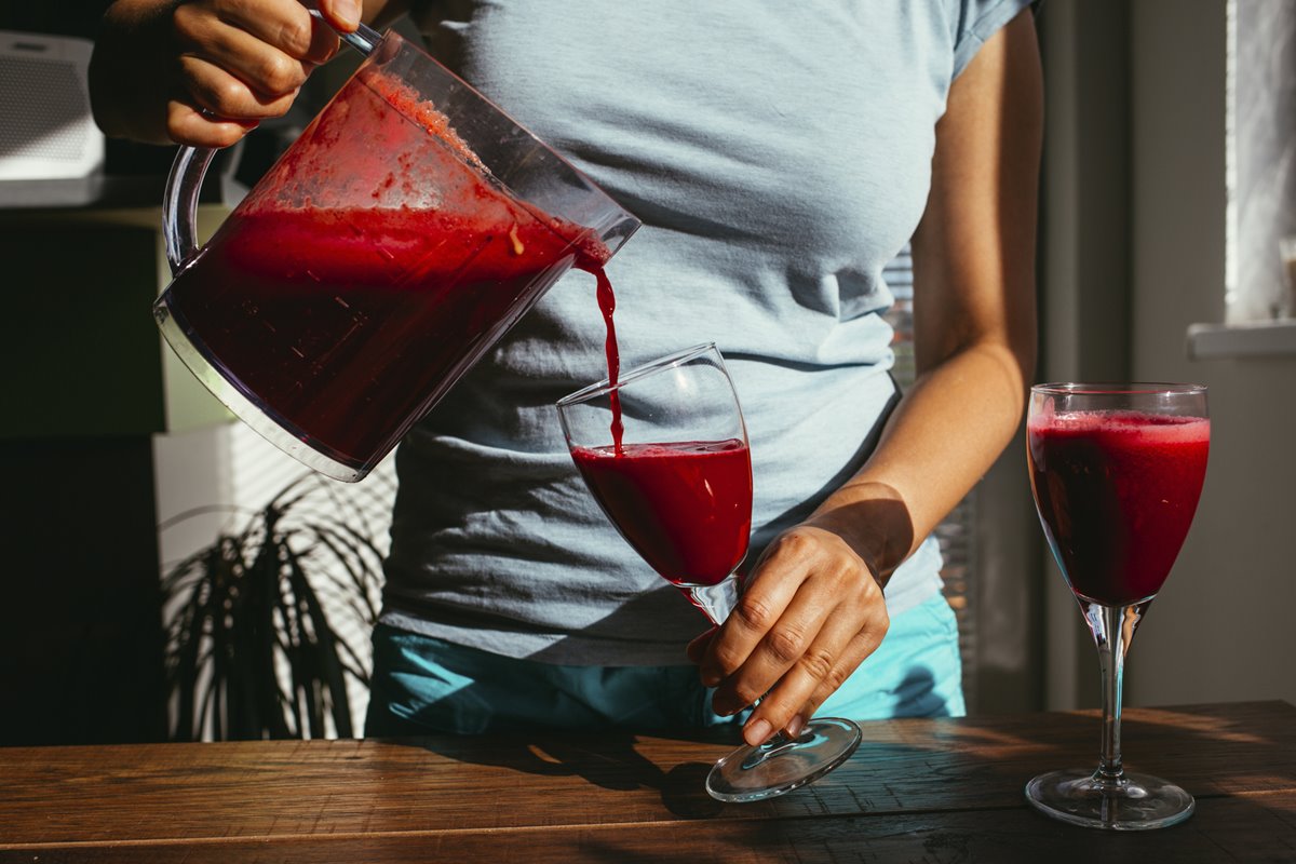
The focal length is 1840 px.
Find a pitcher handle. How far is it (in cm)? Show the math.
Location: (199, 167)
Opposite edges: (162, 234), (362, 25)
Size in the image = sqrt((362 - 162)^2 + (234 - 25)^2) = 289 px
Real size: about 13.2 cm
Distance from the camera = focal length * real size / size in the image = 1840 * 13.2 / 289 = 84.0 cm
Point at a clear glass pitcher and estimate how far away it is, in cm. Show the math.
Location: (376, 260)
Opposite edges: (205, 381), (536, 140)
Size in the image = sqrt((536 - 205)^2 + (381 - 140)^2) = 409 px
Real size: about 17.8 cm
Distance from the camera = focal length * real size / size in the image = 1840 * 17.8 / 409 = 80.1 cm
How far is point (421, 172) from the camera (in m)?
0.782
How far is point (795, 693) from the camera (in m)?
0.835
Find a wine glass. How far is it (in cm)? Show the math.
Location: (689, 522)
Opposite edges: (631, 370), (795, 786)
Size in the image = sqrt((795 - 631)^2 + (786 - 370)^2) = 447 px
Real size: about 20.7 cm
Distance from the camera = focal length * real size / size in the image = 1840 * 20.7 / 447 = 85.2 cm
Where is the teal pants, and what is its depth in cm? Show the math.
Location: (634, 694)
Opposite edges: (369, 700), (960, 674)
Size in the image = sqrt((960 - 369)^2 + (700 - 674)^2) = 592 px
Real size: about 32.2 cm
Distance from the camera = focal length * real size / size in the image = 1840 * 32.2 / 592 = 100.1 cm
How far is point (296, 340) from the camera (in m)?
0.808
